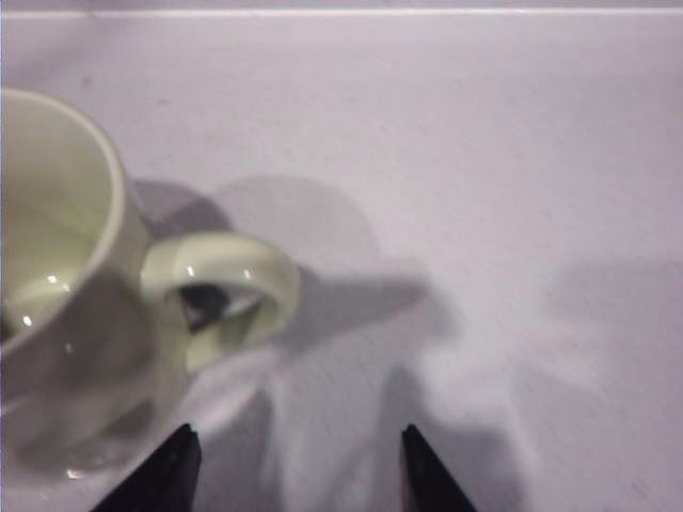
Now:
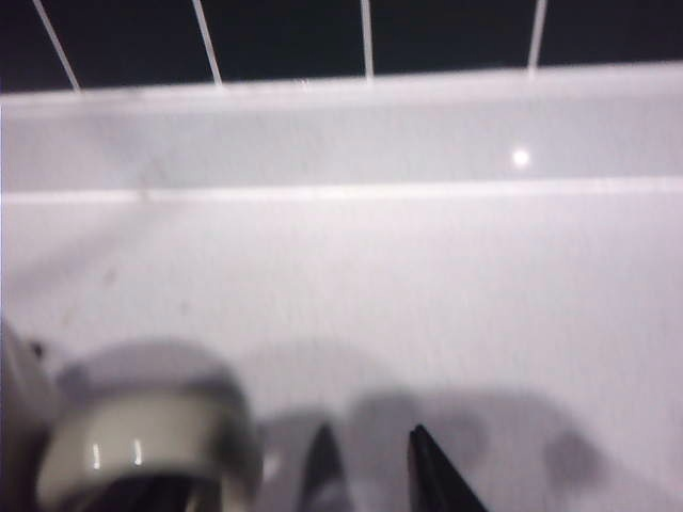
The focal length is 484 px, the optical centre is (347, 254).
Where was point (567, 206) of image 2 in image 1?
[453, 28]
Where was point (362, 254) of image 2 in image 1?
[301, 63]
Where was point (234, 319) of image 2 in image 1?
[207, 110]
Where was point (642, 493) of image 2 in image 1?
[489, 192]
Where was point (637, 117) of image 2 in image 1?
out of view
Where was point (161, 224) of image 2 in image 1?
[118, 39]
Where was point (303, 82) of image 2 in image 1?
out of view
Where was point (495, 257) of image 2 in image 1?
[402, 64]
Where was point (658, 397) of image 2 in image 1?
[502, 144]
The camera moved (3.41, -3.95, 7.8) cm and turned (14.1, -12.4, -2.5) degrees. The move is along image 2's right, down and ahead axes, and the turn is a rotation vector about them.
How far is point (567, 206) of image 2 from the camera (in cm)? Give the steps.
Same point in image 1: (453, 28)
Lens distortion: small
Without the rotation = (453, 28) rotated by (-14.1, 12.4, 2.5) degrees = (564, 157)
Parallax in y = 157 - 206 = -49 px
Pixels from centre = 157 - 254 = -97 px
Depth = (focal length * move down - pixels from centre * move ahead) / parallax = (484 * (-3.95) - (-97) * 7.8) / (-49) = (-1911.8 - (-756.6)) / (-49) = -1155.2 / (-49) = 23.6 cm
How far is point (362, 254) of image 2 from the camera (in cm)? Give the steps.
Same point in image 1: (301, 63)
Lens distortion: small
Without the rotation = (301, 63) rotated by (-14.1, 12.4, 2.5) degrees = (412, 191)
Parallax in y = 191 - 254 = -63 px
Pixels from centre = 191 - 254 = -63 px
Depth = (focal length * move down - pixels from centre * move ahead) / parallax = (484 * (-3.95) - (-63) * 7.8) / (-63) = (-1911.8 - (-491.4)) / (-63) = -1420.4 / (-63) = 22.5 cm
